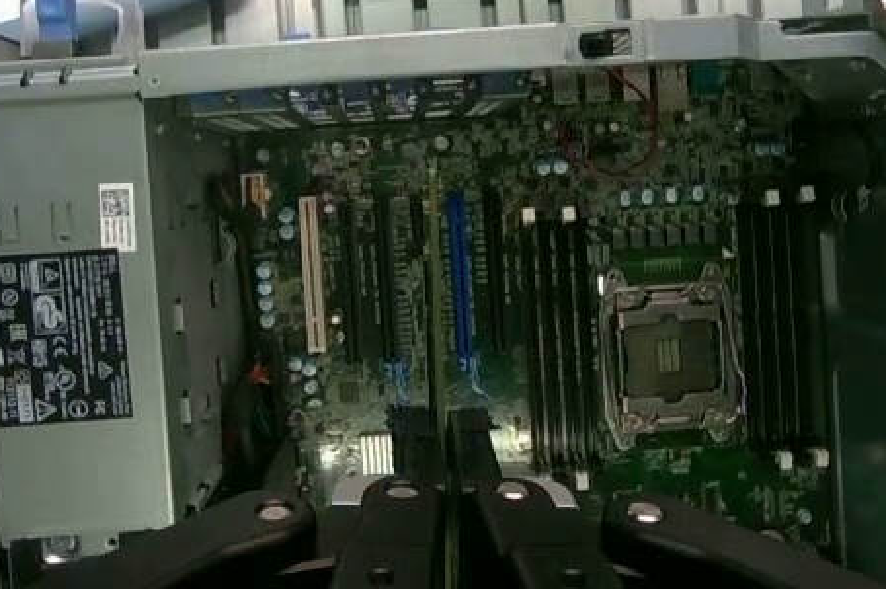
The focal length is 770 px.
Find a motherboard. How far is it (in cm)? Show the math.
Location: (568, 252)
Opposite edges: (260, 338), (816, 304)
Apparent span = sqrt((816 - 260)^2 + (338 - 304)^2) = 557 px
Real span ≈ 31.5 cm
Distance = focal length * real span / apparent span = 770 * 31.5 / 557 = 43.5 cm
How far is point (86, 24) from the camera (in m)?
0.32
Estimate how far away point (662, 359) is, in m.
0.43
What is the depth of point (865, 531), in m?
0.41
